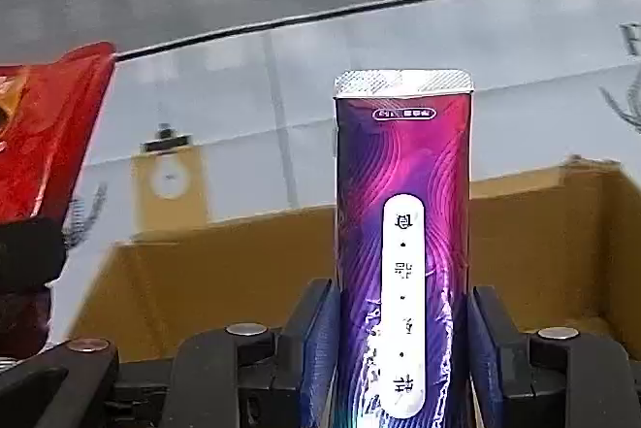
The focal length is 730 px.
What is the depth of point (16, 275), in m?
0.156
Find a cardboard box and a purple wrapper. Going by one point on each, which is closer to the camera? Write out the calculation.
Cardboard box: at (568, 243), depth ≈ 40.4 cm
Purple wrapper: at (401, 418), depth ≈ 11.1 cm
Comparison: 11.1 < 40.4
Answer: purple wrapper
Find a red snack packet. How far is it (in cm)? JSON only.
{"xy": [19, 124], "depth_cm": 21.6}
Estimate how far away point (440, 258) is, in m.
0.121
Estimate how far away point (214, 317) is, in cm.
40.2
